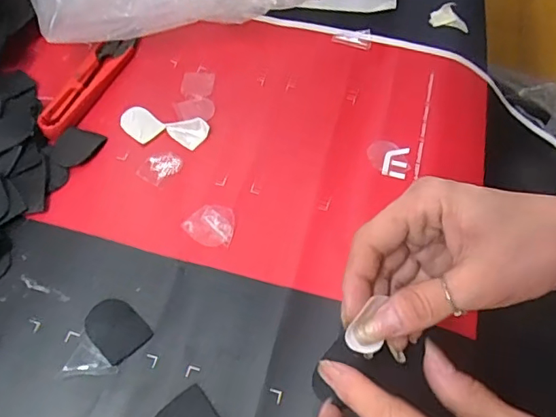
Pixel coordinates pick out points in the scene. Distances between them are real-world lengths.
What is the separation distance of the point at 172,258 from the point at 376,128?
17.0 cm

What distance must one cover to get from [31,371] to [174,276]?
0.09 m

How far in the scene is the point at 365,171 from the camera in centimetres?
35.1

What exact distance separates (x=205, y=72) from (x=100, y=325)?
0.667 feet

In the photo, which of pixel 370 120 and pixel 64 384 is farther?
pixel 370 120

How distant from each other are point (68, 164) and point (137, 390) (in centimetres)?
15.7

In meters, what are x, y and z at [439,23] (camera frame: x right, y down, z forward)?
(0.133, -0.152, 0.423)

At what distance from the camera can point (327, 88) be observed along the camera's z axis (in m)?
0.39

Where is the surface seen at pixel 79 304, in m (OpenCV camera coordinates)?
(-0.114, 0.056, 0.297)

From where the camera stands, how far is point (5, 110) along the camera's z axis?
0.36 meters

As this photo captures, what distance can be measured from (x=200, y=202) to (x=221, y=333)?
8.9cm

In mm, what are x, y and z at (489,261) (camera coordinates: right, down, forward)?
(95, 24, 233)

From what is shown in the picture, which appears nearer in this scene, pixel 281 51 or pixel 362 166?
pixel 362 166

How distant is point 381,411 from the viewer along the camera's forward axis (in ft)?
0.73

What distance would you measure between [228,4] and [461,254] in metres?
0.24

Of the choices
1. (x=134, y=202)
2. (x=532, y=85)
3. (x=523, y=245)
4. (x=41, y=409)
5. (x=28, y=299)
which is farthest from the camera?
(x=532, y=85)

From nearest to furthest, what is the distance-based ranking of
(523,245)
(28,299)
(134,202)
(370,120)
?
(523,245), (28,299), (134,202), (370,120)

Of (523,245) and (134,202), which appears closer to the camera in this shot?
(523,245)

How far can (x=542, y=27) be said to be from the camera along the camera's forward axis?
1460 mm

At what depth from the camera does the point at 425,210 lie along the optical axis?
0.25 metres

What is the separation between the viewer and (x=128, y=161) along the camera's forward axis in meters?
0.35

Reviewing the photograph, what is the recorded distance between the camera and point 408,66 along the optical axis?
406 millimetres

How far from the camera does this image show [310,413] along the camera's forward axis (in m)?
0.27
